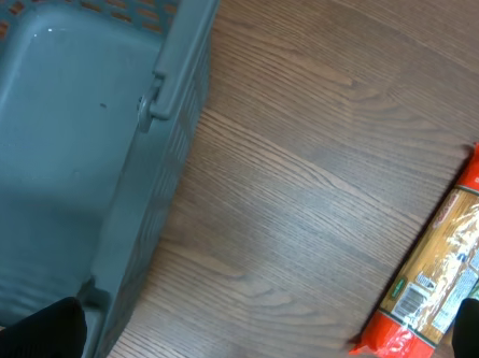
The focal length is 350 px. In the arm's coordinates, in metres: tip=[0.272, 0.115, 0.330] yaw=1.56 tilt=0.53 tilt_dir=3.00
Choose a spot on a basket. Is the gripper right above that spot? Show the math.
Basket: pixel (62, 82)
Spot straight below the gripper: (241, 241)
Offset right in the picture ≈ -0.217 m
Offset up in the picture ≈ 0.190 m
Picture right, in the arm's axes = (cos(yaw), sin(yaw)) = (cos(1.56), sin(1.56)) = (0.011, 1.000)
Picture up, in the arm's axes = (-sin(yaw), cos(yaw)) = (-1.000, 0.011)
Move = offset right * picture right + offset up * picture up = -0.217 * (0.011, 1.000) + 0.190 * (-1.000, 0.011) = (-0.192, -0.215) m
Goal = tip + move = (0.272, 0.115) + (-0.192, -0.215) = (0.080, -0.100) m
Distance to move = sqrt((-0.192)^2 + (-0.215)^2) = 0.288 m
Lined up (within 0.02 m)? 0.288 >= 0.02, so no
